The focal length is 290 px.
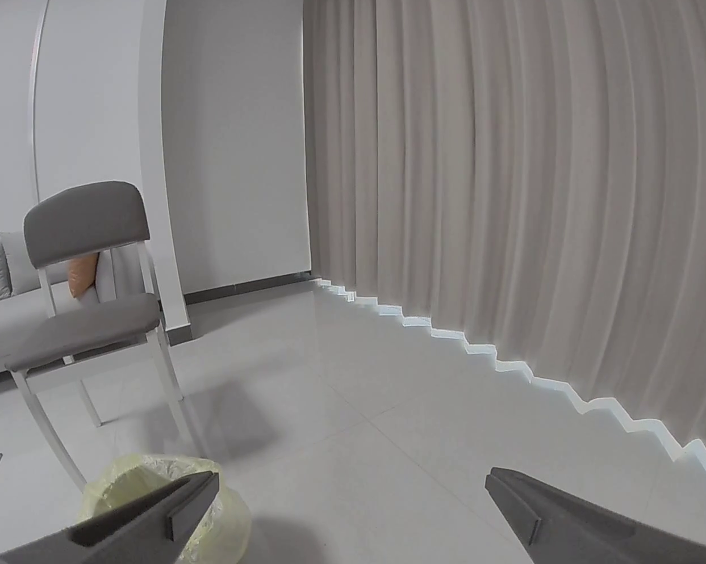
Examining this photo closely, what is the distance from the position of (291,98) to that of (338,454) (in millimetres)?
2548

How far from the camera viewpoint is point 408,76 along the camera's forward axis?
1372 mm

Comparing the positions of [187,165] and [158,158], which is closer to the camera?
[158,158]

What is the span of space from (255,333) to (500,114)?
1.557 meters

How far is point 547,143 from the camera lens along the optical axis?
92.1 cm

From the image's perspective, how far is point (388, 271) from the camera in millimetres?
1785

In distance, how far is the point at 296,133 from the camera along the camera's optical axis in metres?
2.319

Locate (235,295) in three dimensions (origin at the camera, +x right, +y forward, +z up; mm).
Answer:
(-930, 2245, -95)

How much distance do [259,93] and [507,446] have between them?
2.669 metres

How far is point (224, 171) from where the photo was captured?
6.742 feet

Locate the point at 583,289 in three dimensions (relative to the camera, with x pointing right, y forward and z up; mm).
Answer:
(802, 869, 0)

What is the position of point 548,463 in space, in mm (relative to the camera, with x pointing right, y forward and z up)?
(554, 626, -483)

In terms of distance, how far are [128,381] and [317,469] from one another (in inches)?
39.49

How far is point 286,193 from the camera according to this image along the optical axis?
236.6cm

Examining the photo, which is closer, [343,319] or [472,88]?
[472,88]

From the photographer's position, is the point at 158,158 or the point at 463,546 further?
the point at 158,158

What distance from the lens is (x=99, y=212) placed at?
0.713m

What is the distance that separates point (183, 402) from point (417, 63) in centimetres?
187.9

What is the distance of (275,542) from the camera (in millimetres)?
462

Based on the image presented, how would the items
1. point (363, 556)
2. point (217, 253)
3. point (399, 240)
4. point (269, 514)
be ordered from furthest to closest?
point (217, 253) → point (399, 240) → point (269, 514) → point (363, 556)

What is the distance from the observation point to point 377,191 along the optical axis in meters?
1.798

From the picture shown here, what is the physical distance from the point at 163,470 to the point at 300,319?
1.334 metres

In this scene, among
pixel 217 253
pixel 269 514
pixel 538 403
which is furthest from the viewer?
pixel 217 253
